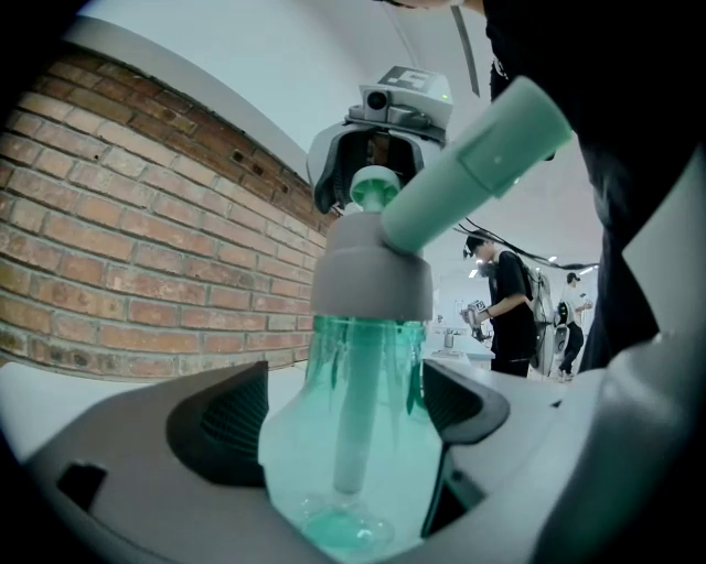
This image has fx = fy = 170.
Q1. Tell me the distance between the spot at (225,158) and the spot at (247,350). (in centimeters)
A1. 55.9

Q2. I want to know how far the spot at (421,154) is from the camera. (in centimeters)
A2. 10.5

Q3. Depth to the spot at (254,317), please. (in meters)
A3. 0.441

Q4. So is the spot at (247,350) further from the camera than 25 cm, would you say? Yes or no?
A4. Yes.

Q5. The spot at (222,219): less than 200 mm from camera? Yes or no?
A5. No.

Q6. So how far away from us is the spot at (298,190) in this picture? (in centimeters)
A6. 58.5

